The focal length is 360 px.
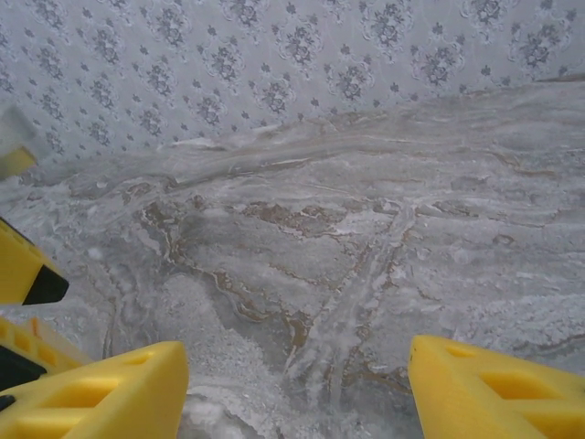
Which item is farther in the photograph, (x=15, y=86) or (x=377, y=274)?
(x=15, y=86)

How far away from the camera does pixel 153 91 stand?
568 millimetres

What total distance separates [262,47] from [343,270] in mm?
346

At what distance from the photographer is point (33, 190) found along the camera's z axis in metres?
0.629

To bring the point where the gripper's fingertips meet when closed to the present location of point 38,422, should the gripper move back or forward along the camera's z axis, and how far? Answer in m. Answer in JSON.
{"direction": "back", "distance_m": 0.035}

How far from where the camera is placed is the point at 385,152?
41.7 cm

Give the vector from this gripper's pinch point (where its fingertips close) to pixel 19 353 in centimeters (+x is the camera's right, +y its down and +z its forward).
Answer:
(-10.4, 1.5, 4.0)

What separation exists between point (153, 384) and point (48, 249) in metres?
0.493

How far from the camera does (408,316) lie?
0.259 metres

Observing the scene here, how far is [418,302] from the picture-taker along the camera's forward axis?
0.871ft

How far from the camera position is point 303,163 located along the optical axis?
17.70 inches

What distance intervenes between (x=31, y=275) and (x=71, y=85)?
49.2cm

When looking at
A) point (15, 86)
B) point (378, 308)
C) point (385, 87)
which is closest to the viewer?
point (378, 308)

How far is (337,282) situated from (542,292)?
0.146m

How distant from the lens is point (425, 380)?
0.274 feet

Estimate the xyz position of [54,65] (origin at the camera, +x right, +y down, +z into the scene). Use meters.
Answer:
(-0.385, -0.249, 0.569)

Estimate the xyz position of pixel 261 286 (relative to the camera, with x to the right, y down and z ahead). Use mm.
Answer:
(-28, 60, 319)

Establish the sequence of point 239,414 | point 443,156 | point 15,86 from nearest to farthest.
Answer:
point 239,414
point 443,156
point 15,86

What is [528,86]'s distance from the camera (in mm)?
433

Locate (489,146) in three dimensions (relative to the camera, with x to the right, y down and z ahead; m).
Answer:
(0.206, -0.077, 0.373)

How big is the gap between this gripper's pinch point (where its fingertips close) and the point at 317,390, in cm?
16.5

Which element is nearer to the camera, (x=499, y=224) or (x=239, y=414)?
(x=239, y=414)

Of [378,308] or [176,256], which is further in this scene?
[176,256]

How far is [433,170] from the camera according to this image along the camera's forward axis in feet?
1.212

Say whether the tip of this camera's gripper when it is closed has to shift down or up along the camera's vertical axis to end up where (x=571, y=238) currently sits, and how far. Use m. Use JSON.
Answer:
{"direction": "up", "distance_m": 0.021}

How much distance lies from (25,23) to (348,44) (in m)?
0.481

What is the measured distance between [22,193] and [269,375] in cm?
62.5
